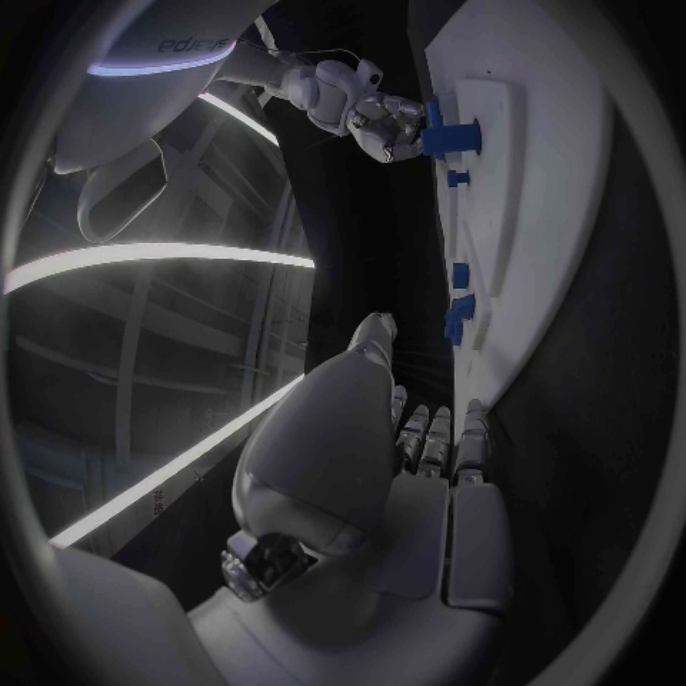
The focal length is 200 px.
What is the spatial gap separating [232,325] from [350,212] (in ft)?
6.320

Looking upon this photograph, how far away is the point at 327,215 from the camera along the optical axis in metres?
1.374

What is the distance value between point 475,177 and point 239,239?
9.399ft

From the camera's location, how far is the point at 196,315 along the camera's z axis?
1817 millimetres

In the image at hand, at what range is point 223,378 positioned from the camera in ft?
7.410

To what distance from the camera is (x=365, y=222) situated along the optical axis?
1.305 meters

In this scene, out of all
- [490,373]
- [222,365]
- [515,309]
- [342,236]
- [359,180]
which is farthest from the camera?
[222,365]

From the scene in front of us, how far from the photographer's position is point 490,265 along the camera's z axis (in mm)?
96

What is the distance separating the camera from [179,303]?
5.262ft

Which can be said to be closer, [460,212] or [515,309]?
[515,309]

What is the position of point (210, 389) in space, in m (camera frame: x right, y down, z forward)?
(-1.704, 0.462, 2.079)

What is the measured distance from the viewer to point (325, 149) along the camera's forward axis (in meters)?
1.025

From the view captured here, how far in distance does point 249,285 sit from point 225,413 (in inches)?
57.76

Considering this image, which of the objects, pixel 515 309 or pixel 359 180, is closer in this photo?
pixel 515 309

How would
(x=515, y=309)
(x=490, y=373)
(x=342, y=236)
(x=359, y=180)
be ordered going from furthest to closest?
(x=342, y=236) > (x=359, y=180) > (x=490, y=373) > (x=515, y=309)

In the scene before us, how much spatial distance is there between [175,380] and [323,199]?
2.099 m

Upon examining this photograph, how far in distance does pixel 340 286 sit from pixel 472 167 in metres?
1.509

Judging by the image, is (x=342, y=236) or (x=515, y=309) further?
(x=342, y=236)

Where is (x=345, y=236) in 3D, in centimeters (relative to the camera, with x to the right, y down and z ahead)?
(-1.1, -67.4, 144.6)

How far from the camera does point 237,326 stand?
2406 millimetres

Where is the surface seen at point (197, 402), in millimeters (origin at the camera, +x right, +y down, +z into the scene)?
(-1796, 569, 1916)

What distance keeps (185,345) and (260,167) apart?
2275 millimetres

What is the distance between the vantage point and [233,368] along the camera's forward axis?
240.9 cm
